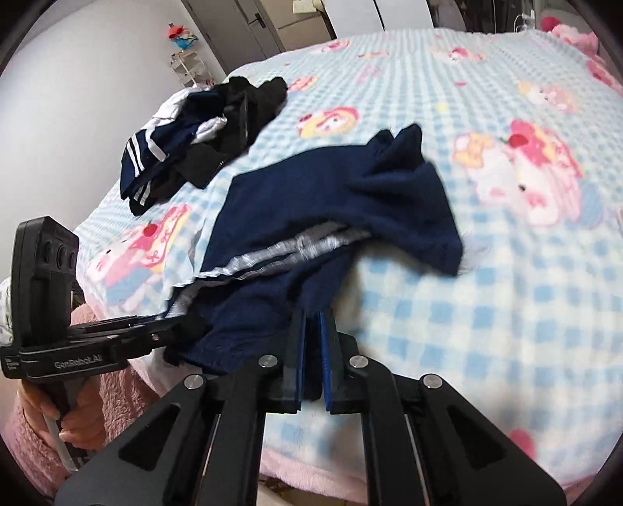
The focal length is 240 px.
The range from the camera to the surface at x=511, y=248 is 12.3 cm.
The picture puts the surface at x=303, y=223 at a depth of 18.9 cm.
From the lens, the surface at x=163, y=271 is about 26.9 cm away.
